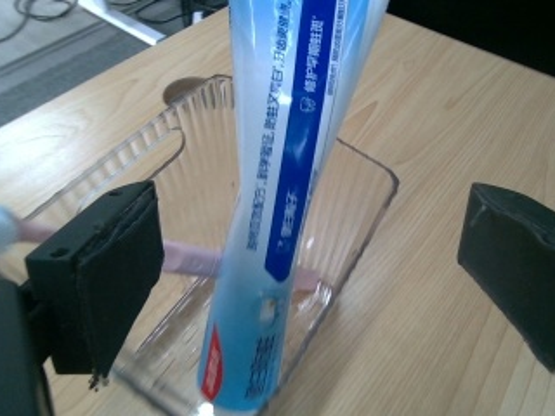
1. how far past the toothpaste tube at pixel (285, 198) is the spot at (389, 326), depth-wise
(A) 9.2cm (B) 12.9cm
(A) 9.2cm
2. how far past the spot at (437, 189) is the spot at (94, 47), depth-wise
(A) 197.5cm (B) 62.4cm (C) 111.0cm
(C) 111.0cm
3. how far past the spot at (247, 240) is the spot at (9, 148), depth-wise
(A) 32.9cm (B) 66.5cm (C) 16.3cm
(C) 16.3cm
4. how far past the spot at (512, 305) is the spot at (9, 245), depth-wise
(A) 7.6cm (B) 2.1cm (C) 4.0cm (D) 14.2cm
(B) 2.1cm
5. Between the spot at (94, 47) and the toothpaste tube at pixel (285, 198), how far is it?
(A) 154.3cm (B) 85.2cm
(A) 154.3cm
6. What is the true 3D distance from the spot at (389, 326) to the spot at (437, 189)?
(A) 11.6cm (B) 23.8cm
(A) 11.6cm
